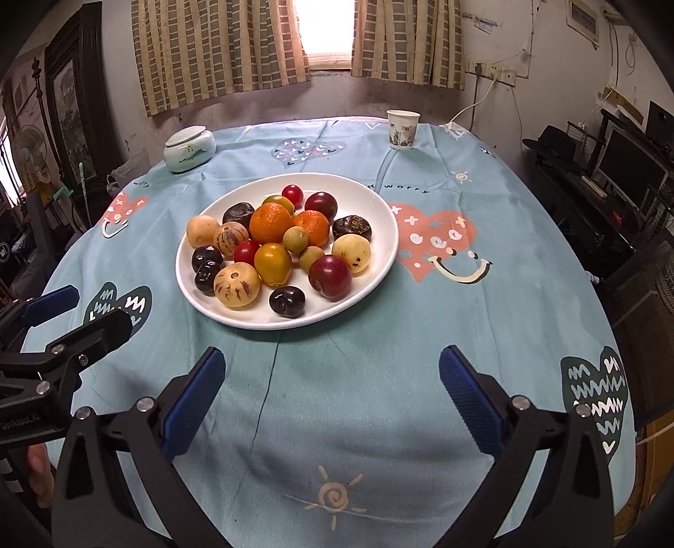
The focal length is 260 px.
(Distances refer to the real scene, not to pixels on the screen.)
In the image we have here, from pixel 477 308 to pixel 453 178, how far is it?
0.27 m

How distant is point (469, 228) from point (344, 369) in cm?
25.3

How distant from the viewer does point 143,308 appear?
25.3 centimetres

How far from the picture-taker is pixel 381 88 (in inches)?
36.04

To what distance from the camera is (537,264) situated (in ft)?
0.85

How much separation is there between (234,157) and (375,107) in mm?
796

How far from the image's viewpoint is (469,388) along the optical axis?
0.08 metres

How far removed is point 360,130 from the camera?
0.58 metres

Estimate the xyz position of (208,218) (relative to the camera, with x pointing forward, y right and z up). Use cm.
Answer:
(28.6, -15.4, 7.0)

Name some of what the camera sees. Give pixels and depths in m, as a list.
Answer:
- paper cup (402,129): 0.469 m
- white plate (379,219): 0.301 m
- lidded ceramic jar (189,149): 0.472 m

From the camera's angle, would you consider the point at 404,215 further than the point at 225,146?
No

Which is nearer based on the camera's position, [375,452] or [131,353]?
[375,452]

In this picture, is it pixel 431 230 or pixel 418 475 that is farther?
pixel 431 230

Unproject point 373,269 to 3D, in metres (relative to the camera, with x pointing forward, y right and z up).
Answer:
(0.260, 0.040, 0.006)

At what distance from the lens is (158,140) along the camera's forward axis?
1108 mm

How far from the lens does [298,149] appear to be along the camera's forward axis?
1.720ft

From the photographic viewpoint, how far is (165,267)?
0.30 metres

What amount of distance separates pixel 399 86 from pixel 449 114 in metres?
0.26
